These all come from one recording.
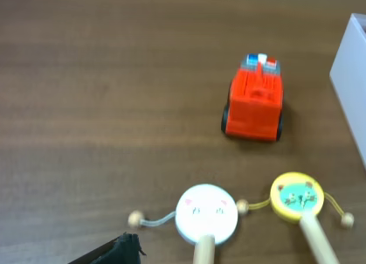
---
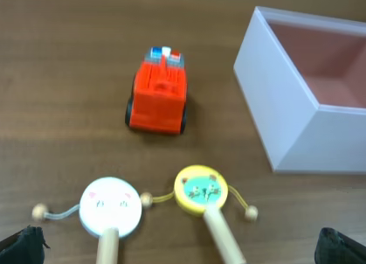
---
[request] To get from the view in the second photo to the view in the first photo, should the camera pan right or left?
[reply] Left.
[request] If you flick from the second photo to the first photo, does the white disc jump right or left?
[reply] Right.
